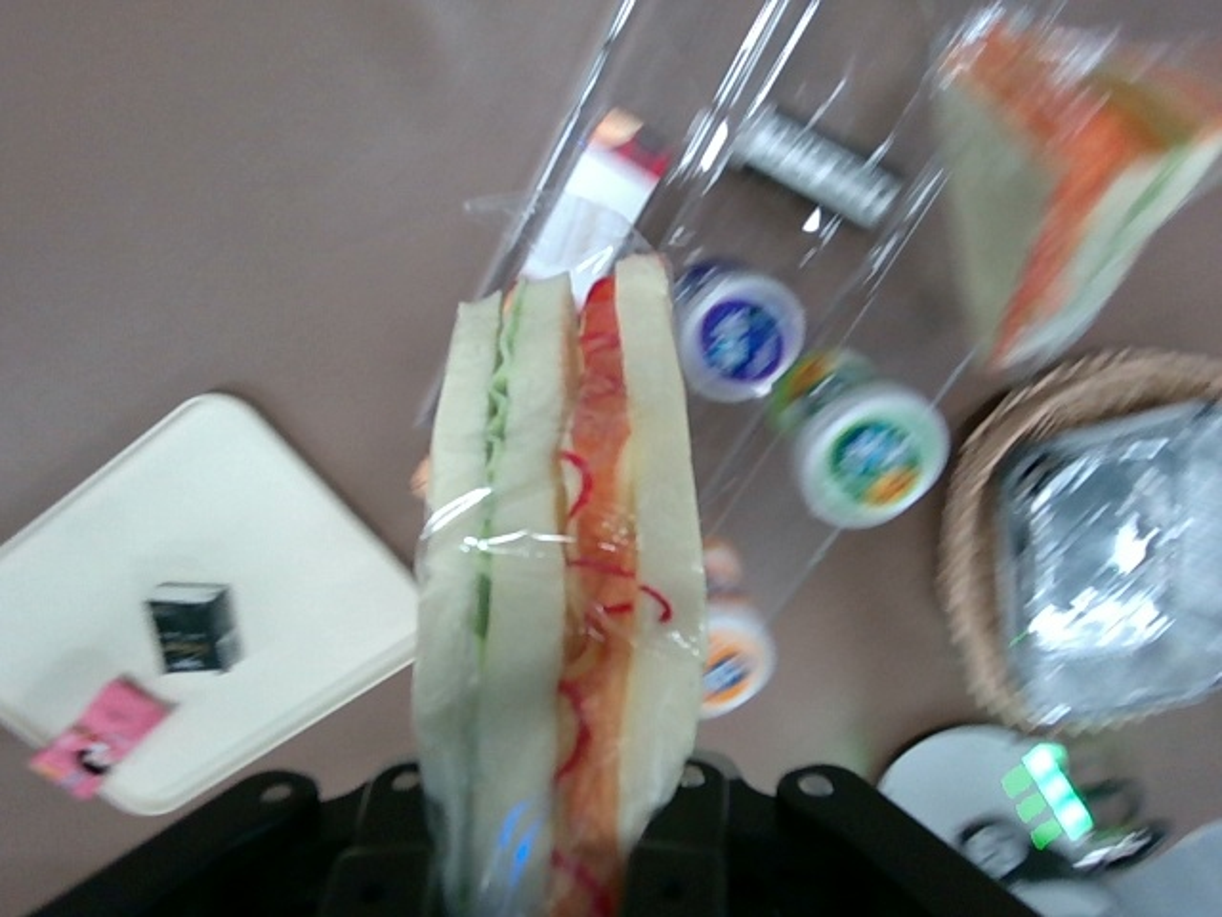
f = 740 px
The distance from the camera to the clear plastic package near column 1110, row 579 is 52 cm.
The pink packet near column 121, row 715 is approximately 5 cm in width.
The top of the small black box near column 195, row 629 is 3 cm above the table.
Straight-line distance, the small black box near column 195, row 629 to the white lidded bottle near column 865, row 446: 53 cm.
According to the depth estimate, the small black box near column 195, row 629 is 57 cm from the camera.
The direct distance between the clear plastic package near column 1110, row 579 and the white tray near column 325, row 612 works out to 60 cm.
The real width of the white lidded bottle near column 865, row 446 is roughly 6 cm.
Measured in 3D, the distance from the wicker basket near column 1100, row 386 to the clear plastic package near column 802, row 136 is 30 cm.
